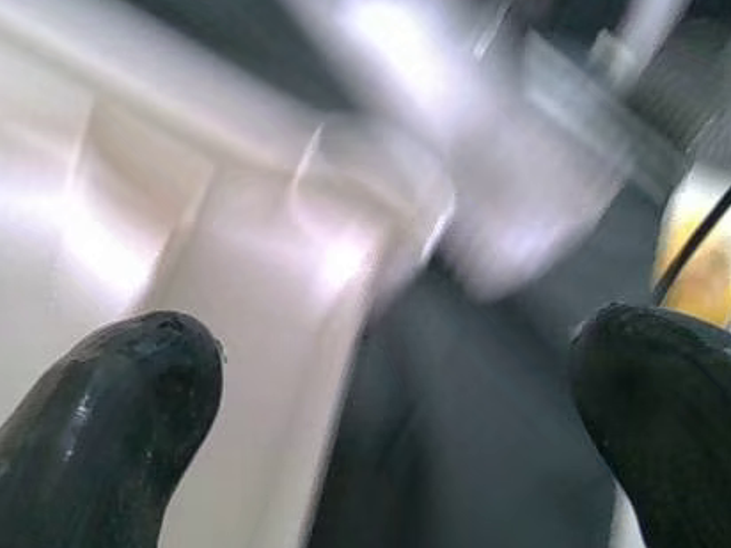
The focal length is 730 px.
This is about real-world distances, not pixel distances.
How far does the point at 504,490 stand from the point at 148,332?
7.08 inches

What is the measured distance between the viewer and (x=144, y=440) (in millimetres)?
74

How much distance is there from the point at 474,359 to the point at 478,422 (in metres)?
0.029

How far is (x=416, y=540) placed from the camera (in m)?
0.205

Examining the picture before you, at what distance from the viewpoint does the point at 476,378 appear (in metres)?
0.266

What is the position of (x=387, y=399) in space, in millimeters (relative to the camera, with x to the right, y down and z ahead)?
(7, 41, 233)

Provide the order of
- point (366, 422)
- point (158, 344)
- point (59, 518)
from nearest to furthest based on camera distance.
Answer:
point (59, 518) → point (158, 344) → point (366, 422)

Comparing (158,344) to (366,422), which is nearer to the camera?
(158,344)

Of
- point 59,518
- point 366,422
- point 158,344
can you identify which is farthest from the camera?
point 366,422

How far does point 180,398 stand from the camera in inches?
3.33

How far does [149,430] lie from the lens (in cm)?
7.6

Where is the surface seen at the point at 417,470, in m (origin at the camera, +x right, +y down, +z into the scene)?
(0.016, 0.061, 0.222)

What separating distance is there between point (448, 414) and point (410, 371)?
19 mm

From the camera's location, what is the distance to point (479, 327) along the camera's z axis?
286 millimetres

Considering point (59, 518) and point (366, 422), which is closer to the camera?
point (59, 518)

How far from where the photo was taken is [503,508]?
0.760 ft

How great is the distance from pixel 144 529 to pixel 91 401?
0.051 feet

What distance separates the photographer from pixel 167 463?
0.265ft

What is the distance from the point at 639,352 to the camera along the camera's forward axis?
3.32 inches

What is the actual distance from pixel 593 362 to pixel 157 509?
5.7 cm

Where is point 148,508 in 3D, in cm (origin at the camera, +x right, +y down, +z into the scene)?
(-2.3, 2.5, 7.4)

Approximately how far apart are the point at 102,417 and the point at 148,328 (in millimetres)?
20
